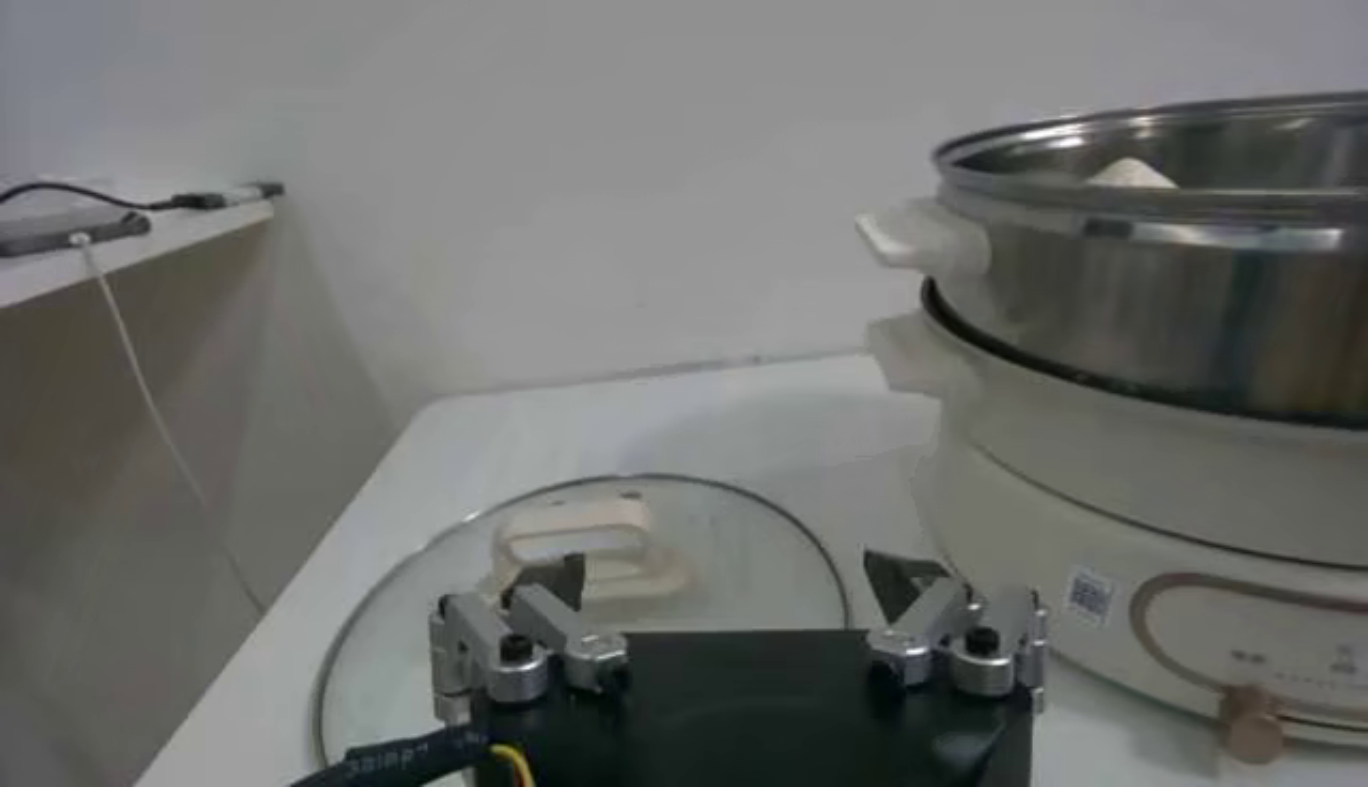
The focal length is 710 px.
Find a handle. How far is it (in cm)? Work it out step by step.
Pixel: (924, 238)
Endpoints: (862, 237), (986, 237)
Apparent size = 986 − 862 = 124 px
True size ≈ 5.5 cm
Depth = focal length × true size ÷ apparent size = 710 × 5.5 ÷ 124 = 31.5 cm
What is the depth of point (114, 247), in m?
0.454
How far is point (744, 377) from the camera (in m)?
0.677
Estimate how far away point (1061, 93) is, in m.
0.595
